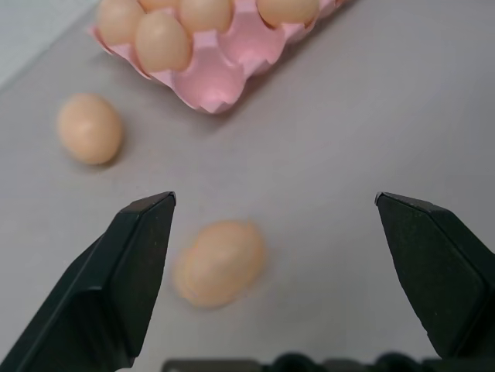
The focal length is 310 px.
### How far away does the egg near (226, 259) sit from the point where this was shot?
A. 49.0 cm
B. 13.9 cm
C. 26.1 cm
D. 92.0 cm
B. 13.9 cm

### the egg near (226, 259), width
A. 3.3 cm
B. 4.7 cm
A. 3.3 cm

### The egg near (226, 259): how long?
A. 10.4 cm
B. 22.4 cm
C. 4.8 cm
C. 4.8 cm

